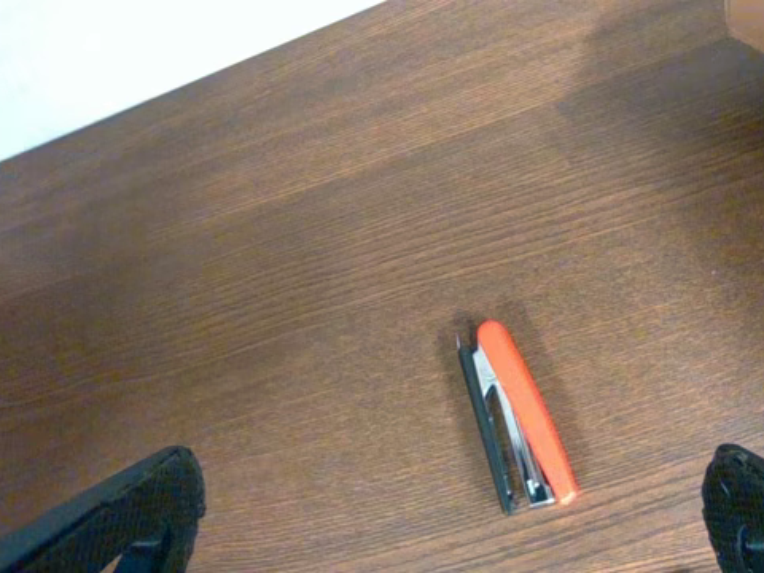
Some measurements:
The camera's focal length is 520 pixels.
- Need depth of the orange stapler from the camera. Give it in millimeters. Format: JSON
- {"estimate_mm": 279}
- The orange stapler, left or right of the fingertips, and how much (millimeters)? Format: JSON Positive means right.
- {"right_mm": 26}
